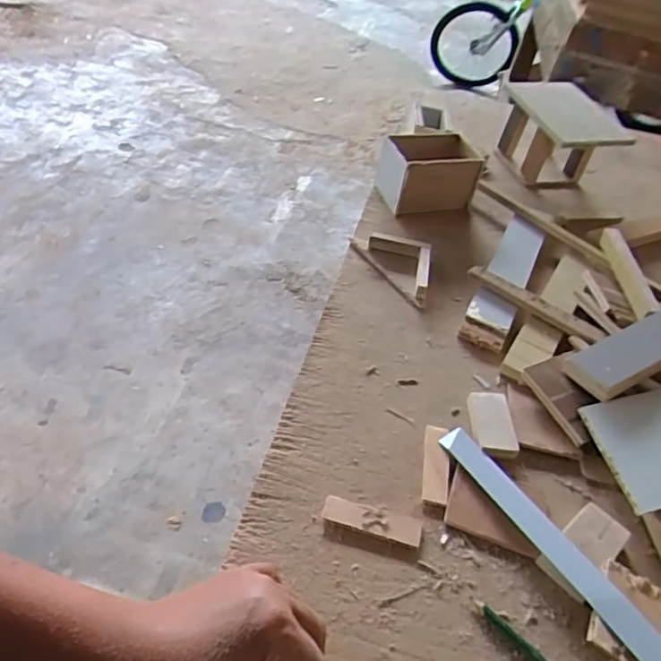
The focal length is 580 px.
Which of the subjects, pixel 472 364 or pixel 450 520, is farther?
pixel 472 364

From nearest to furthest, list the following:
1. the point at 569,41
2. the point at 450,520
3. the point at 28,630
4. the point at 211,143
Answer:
the point at 28,630, the point at 450,520, the point at 569,41, the point at 211,143

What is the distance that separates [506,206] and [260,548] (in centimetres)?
54.3

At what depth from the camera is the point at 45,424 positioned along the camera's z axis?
4.348 feet

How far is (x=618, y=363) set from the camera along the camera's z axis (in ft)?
1.704

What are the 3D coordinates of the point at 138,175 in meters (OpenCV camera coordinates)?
(-0.691, -0.556, 2.094)

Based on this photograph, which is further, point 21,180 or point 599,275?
point 21,180

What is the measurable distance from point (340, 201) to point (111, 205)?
0.795 meters

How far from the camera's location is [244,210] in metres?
2.062

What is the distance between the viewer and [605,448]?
0.482m

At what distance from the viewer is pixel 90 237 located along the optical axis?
5.797 ft

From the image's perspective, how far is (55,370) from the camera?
4.741 feet

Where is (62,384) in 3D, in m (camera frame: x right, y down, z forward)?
(-0.651, 0.132, 1.414)

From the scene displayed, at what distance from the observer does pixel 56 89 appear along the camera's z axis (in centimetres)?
242.8

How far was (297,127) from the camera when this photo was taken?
2576 millimetres

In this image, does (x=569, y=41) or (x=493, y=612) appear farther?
(x=569, y=41)

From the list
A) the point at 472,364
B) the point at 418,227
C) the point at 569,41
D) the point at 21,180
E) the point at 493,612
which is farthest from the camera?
the point at 21,180

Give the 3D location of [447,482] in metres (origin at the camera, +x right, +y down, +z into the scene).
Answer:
(0.094, 0.122, 0.468)

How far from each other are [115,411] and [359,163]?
145.7 cm

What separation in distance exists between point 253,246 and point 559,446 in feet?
5.005

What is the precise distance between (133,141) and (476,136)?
66.21 inches

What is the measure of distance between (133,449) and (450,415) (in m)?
1.004

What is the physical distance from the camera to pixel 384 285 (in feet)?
2.103
